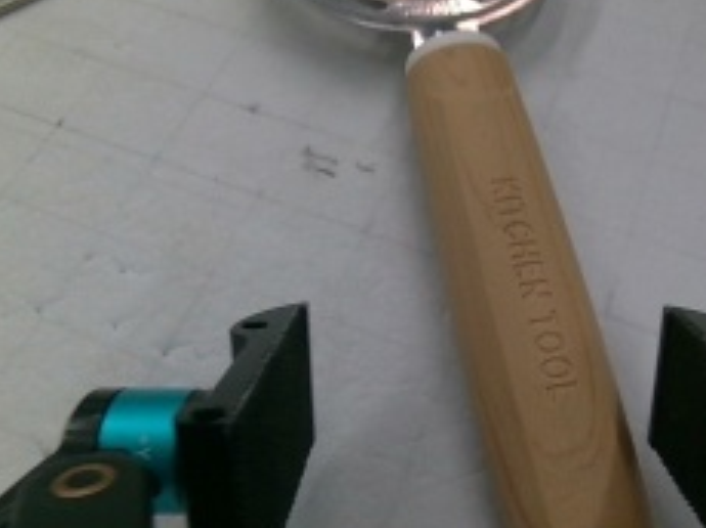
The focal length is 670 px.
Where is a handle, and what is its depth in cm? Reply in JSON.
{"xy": [557, 440], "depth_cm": 9.7}
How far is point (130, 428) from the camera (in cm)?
7.1
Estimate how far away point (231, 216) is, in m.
0.132
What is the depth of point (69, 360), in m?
0.117
